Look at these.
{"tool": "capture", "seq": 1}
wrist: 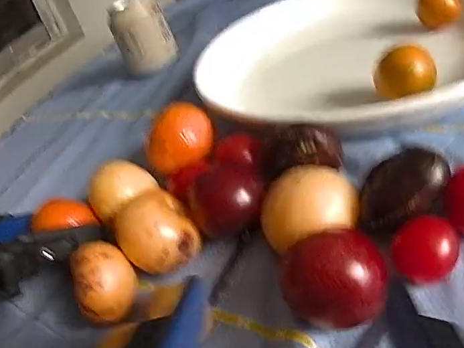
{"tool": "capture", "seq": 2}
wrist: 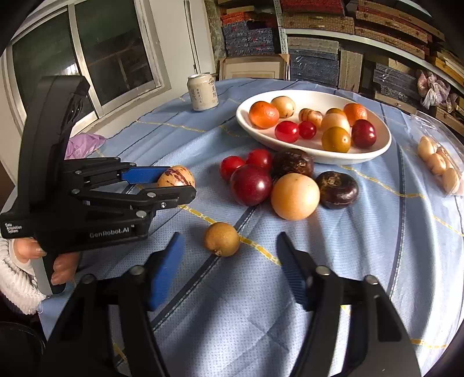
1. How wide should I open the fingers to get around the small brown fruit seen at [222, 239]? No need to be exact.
3 centimeters
